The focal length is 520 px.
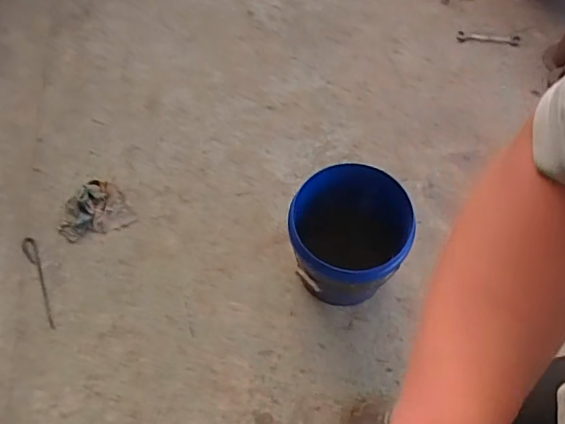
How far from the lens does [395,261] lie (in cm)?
111.6

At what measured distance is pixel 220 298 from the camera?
138.0 cm

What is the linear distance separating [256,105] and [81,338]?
0.840 m

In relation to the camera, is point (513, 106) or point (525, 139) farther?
point (513, 106)

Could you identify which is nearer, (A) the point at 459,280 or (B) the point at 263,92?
(A) the point at 459,280

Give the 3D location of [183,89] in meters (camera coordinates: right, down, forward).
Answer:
(-0.318, -0.393, 1.656)

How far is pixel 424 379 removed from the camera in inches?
12.54

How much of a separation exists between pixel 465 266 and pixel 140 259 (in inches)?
48.64

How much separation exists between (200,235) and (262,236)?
17.9 centimetres

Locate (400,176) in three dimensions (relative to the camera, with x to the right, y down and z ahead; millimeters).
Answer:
(336, -102, 1473)

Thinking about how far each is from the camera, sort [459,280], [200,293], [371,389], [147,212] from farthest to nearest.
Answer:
[147,212], [200,293], [371,389], [459,280]

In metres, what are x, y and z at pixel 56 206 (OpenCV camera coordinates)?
(-0.670, -0.015, 1.530)

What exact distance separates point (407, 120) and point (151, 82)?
83.3 cm

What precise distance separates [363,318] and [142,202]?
2.360 ft

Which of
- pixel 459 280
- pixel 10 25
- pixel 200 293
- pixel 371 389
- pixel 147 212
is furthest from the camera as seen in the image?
pixel 10 25

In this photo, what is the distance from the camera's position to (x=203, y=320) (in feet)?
4.450

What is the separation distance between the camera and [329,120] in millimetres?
1557

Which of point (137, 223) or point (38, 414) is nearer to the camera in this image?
point (38, 414)

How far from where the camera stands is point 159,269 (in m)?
1.436

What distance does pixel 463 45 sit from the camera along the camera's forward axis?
4.947 ft

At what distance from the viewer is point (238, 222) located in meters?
1.468

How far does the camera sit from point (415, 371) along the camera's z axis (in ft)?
1.061

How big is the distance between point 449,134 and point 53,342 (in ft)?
4.037
